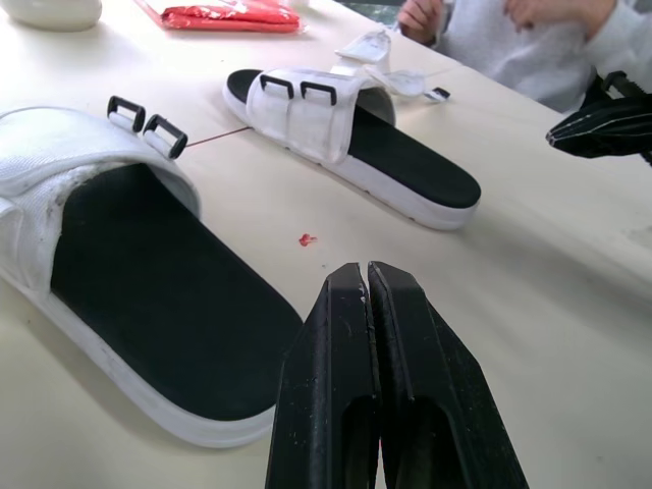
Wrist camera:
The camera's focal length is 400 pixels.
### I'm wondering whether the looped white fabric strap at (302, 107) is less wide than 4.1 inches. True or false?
True

